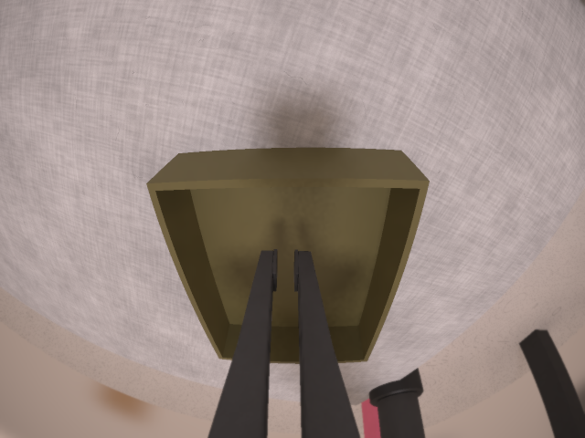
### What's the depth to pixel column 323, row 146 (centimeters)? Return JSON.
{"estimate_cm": 14.1}

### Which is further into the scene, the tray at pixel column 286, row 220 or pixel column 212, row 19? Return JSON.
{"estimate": "tray at pixel column 286, row 220"}

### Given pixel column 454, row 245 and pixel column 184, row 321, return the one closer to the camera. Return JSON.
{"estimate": "pixel column 454, row 245"}

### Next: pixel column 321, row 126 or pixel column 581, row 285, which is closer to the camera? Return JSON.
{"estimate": "pixel column 321, row 126"}

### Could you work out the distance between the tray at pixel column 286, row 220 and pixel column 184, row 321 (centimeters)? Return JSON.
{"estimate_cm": 17.1}

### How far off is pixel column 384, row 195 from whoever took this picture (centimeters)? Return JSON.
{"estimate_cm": 15.3}

